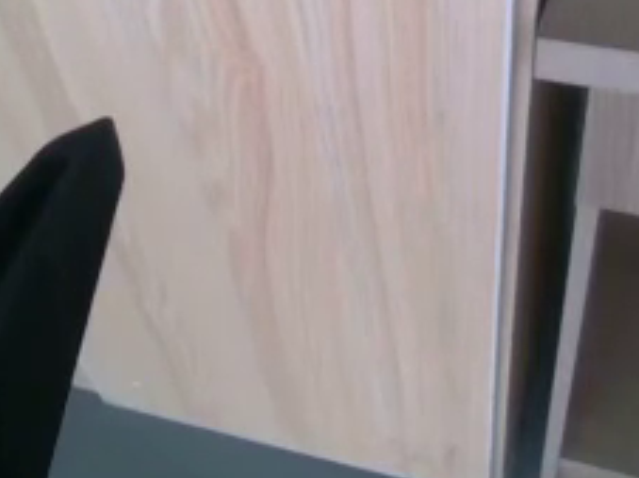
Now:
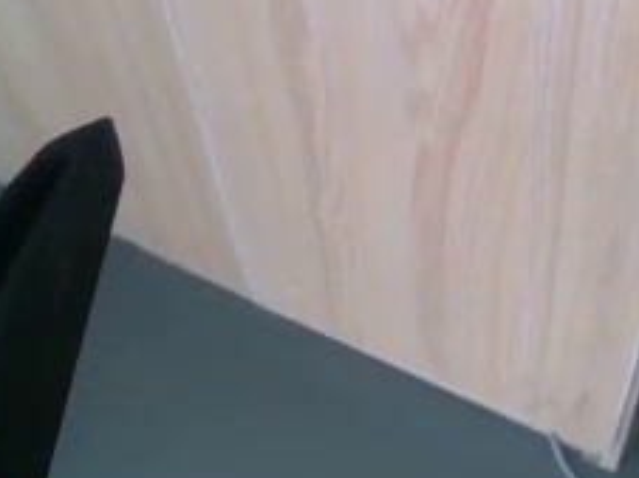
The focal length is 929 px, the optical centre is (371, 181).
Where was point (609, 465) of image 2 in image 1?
out of view
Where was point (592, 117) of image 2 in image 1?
[392, 189]
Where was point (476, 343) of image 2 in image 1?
[333, 413]
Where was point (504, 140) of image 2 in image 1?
[311, 220]
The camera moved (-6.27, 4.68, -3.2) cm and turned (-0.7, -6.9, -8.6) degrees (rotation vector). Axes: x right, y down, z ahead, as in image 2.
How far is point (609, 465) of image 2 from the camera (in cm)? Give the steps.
Match in image 1: out of view, so can't triangulate
Estimated depth: about 94.8 cm
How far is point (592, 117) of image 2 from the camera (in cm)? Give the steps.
Match in image 1: (392, 189)
Lens distortion: small
With the camera's turn undone = (392, 189) rotated by (0.7, 6.9, 8.6) degrees = (504, 189)
Shift in x = 504 - 592 = -88 px
Pixels from centre = 504 - 371 = 133 px
Depth = (focal length * move right - pixels from centre * move ahead) / shift = (929 * (-6.27) - 133 * (-3.2)) / (-88) = (-5824.83 - (-425.6)) / (-88) = -5399.23 / (-88) = 61.4 cm
